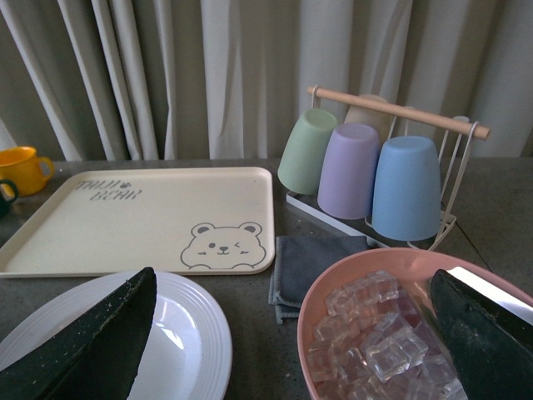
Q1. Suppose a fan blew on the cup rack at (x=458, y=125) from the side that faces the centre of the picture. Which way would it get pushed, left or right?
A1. Right.

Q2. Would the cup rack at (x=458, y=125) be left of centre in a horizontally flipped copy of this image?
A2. Yes.

